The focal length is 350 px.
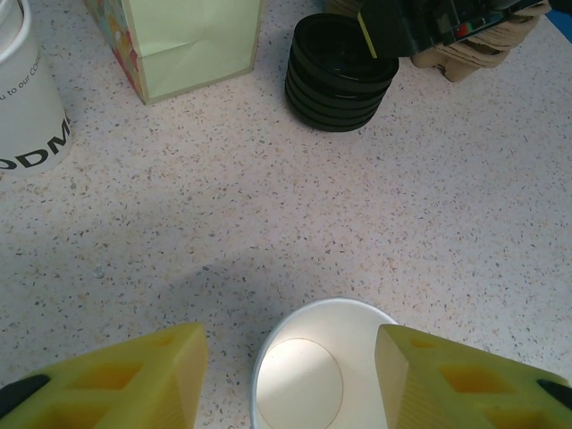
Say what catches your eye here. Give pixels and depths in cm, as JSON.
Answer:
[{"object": "cup", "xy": [322, 366], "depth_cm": 24.5}]

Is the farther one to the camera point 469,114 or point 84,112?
point 469,114

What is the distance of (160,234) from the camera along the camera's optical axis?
10.23 inches

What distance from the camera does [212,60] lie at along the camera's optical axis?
298 mm

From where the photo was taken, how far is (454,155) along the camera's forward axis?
0.353 m

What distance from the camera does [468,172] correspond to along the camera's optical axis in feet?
1.142

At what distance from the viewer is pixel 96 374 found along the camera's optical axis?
2.69 inches

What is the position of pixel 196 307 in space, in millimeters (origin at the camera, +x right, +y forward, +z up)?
(-63, 244, -66)

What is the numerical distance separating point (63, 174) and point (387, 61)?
27.1 cm

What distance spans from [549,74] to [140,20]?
488mm

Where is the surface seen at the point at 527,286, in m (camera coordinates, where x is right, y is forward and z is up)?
(0.217, 0.309, -0.065)

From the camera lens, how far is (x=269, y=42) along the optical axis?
362 mm

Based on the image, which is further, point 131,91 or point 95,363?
point 131,91

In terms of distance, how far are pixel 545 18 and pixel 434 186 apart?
1.246ft

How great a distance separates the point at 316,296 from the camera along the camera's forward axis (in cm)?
26.6

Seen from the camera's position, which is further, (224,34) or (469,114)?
(469,114)

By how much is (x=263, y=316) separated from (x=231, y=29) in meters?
0.227

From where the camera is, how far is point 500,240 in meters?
0.322
